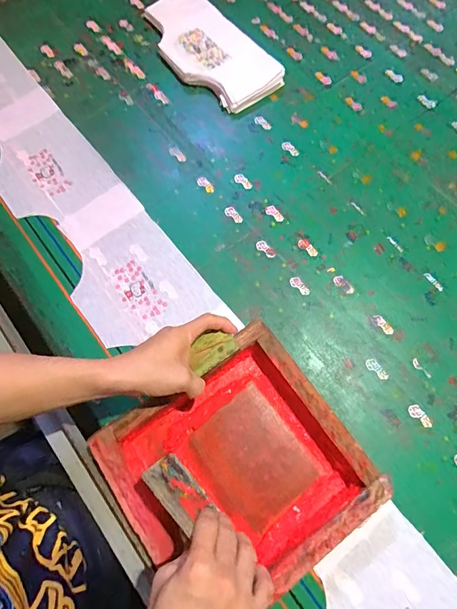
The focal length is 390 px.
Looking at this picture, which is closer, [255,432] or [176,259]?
[255,432]

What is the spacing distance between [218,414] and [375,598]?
0.26 meters

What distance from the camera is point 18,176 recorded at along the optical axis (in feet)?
2.09

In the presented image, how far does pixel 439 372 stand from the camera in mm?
525

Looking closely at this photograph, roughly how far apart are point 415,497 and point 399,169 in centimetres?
47.5

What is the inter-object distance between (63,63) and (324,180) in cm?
52.6

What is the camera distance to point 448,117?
0.65 metres

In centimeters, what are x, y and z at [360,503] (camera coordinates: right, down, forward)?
(14.6, 22.0, 44.1)

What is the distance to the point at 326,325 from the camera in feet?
1.81

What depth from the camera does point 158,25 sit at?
0.72m

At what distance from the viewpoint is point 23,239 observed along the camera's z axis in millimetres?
591

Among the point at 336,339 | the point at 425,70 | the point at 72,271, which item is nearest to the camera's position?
the point at 336,339

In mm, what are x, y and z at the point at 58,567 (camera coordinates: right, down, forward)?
(-150, 232, 357)

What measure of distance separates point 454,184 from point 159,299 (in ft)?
1.61

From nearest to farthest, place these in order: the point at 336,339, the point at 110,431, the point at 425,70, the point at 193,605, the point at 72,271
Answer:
the point at 193,605 < the point at 110,431 < the point at 336,339 < the point at 72,271 < the point at 425,70

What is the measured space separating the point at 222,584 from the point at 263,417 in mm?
209

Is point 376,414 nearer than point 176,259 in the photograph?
Yes

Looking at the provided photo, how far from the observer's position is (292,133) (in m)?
0.65

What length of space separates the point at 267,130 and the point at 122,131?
0.25m

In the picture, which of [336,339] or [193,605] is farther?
[336,339]

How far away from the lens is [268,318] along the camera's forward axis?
558mm

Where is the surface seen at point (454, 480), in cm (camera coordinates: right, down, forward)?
(27.6, 21.6, 48.7)

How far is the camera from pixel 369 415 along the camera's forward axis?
514 mm
